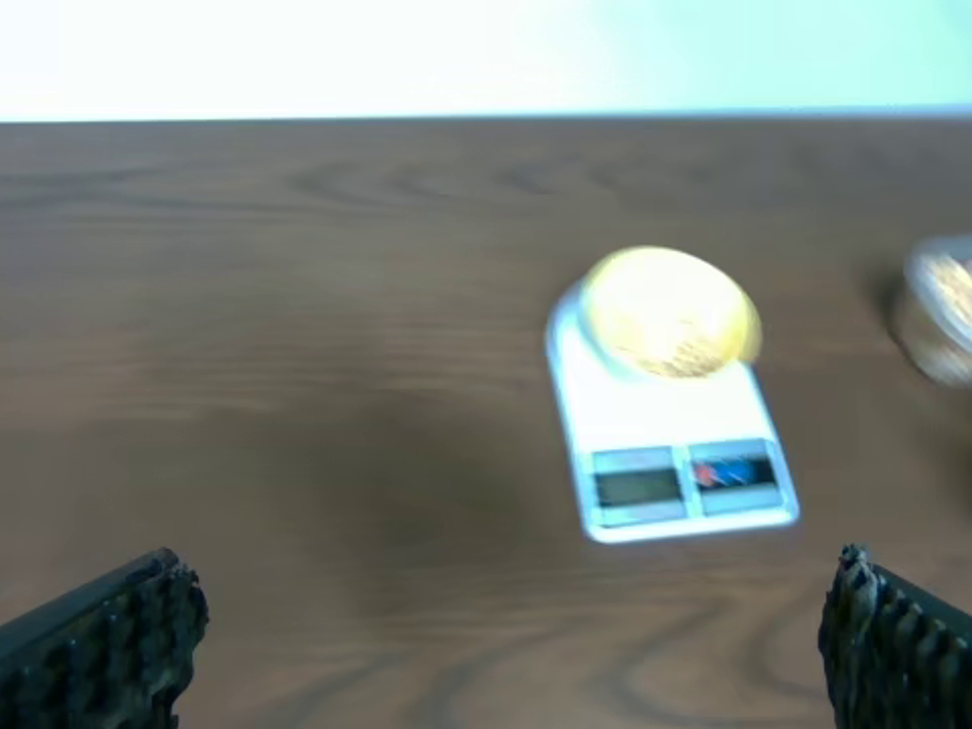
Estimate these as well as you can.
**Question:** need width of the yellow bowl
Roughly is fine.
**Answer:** About 129 millimetres

